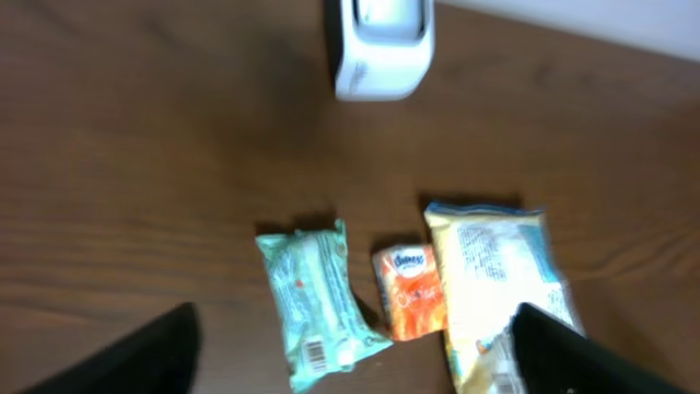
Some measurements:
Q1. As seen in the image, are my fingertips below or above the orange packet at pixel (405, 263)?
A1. Below

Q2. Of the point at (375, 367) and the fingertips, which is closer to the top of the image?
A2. The fingertips

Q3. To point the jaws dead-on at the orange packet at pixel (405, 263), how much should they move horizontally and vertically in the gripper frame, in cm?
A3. Right by 4.6 cm and down by 11.6 cm

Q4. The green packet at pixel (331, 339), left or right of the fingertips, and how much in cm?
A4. Left by 1.5 cm

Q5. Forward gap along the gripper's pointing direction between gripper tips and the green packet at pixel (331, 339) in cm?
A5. About 12.5 cm

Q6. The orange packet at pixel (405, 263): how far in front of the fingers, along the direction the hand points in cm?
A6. About 18.4 cm

